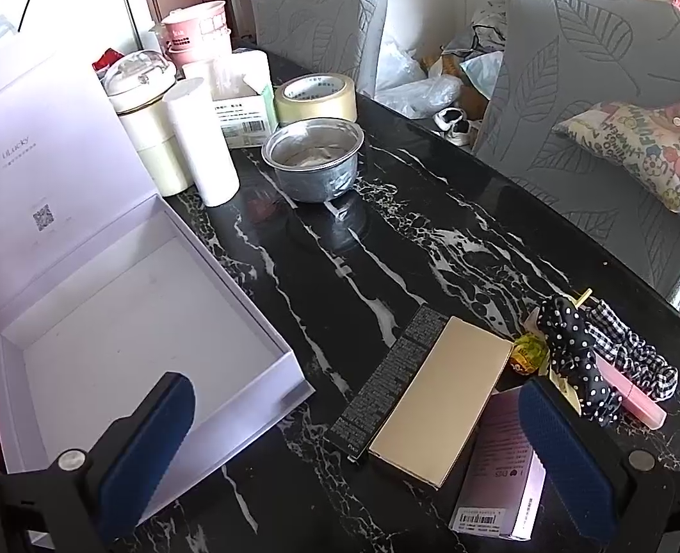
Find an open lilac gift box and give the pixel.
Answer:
(124, 341)

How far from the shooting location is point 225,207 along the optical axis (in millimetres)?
399

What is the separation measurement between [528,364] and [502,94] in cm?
43.7

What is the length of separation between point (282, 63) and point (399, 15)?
59.43 inches

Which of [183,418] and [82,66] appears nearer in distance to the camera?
[183,418]

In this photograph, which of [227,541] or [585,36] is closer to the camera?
[227,541]

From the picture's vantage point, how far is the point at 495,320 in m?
0.277

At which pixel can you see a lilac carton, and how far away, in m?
[499,476], 0.179 m

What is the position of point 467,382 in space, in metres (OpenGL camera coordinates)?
(0.073, -0.061, -0.211)

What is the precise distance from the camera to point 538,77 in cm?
44.1

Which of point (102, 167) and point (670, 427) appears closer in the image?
point (670, 427)

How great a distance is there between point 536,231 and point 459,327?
16.1 centimetres

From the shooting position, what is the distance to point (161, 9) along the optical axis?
2.717 meters

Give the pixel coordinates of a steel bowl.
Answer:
[314, 165]

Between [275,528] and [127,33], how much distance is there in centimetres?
102.0

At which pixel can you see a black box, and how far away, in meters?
[390, 383], 0.238 meters

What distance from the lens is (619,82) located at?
14.07 inches

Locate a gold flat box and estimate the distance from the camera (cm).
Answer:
[441,399], 20.7 cm

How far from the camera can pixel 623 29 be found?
33.2 centimetres

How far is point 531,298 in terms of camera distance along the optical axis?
11.19 inches

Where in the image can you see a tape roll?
(316, 98)

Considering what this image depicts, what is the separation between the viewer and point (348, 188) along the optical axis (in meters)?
0.377

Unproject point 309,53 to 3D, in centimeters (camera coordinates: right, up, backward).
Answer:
(-6.1, 42.5, -66.4)
